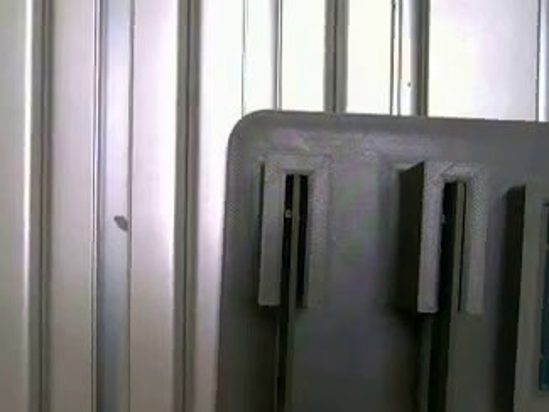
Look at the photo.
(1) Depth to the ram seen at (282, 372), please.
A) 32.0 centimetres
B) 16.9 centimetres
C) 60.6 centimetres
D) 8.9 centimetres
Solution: B
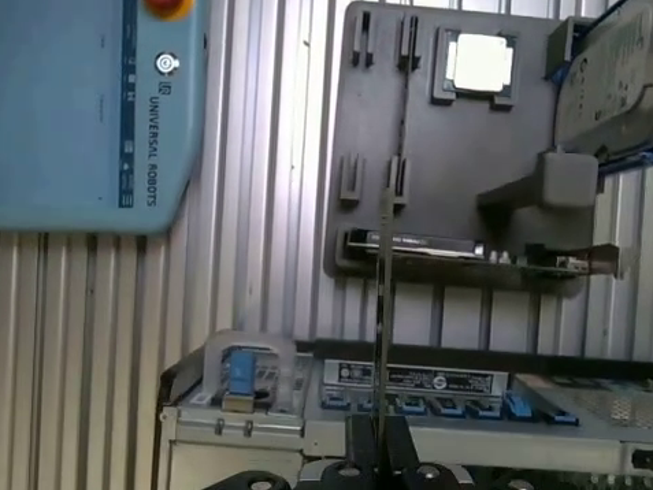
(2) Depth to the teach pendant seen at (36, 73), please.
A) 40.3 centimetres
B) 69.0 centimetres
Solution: A
